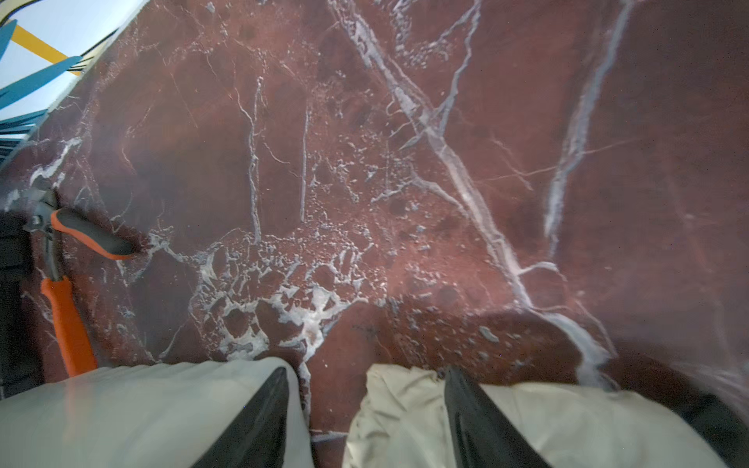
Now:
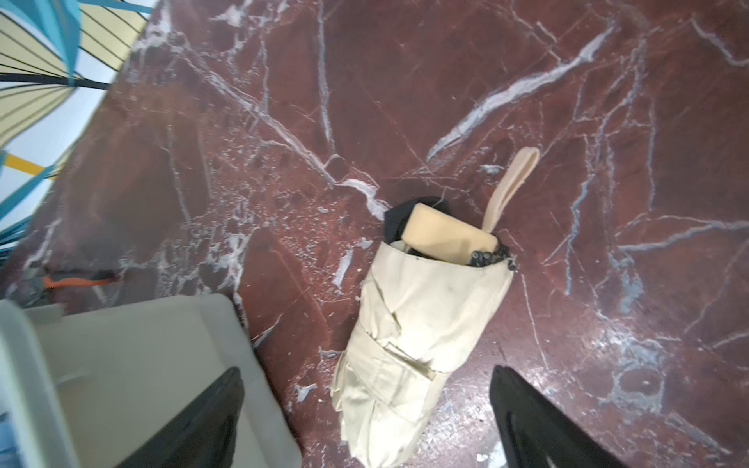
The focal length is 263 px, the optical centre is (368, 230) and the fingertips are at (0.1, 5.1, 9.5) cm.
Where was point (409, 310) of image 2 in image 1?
out of view
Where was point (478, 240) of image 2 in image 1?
out of view
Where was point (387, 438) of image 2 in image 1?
out of view
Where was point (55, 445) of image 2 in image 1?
out of view
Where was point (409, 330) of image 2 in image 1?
out of view
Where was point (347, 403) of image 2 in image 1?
out of view
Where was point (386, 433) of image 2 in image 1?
out of view
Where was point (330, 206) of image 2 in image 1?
[504, 336]
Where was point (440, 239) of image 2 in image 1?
out of view
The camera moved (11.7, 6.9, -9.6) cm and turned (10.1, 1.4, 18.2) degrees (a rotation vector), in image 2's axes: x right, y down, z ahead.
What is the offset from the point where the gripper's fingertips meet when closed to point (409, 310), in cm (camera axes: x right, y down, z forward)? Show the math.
Match in image 1: out of view, so can't triangulate
Estimated depth ≈ 15.2 cm
Right of the camera ≈ 2.4 cm
Down from the camera ≈ 4.3 cm
Offset = (right, down, depth) - fingertips = (2.4, 4.3, 15.2) - (0.1, 5.1, 9.5) = (2.3, -0.8, 5.7) cm
Between the fingers? no
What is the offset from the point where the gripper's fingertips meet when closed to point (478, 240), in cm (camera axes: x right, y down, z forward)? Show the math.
Match in image 1: out of view, so can't triangulate
Estimated depth ≈ 14.9 cm
Right of the camera = (x - centre x) * depth / focal length = (478 - 368) * 14.9 / 263 = 6.2 cm
Down from the camera = (y - centre y) * depth / focal length = (240 - 230) * 14.9 / 263 = 0.6 cm
Offset = (right, down, depth) - fingertips = (6.2, 0.6, 14.9) - (0.1, 5.1, 9.5) = (6.1, -4.5, 5.4) cm
Between the fingers? no
